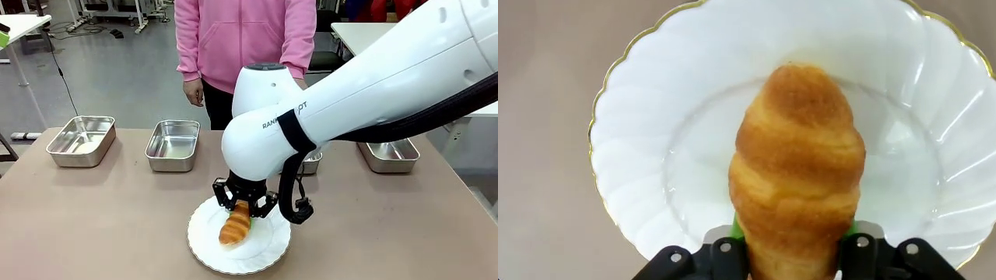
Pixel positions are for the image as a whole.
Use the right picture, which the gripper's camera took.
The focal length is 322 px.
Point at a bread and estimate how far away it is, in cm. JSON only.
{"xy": [796, 148], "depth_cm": 10.2}
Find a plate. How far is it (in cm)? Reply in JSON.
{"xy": [663, 95], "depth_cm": 12.8}
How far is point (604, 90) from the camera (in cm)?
12.6
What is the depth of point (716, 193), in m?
0.156
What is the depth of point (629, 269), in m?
0.228
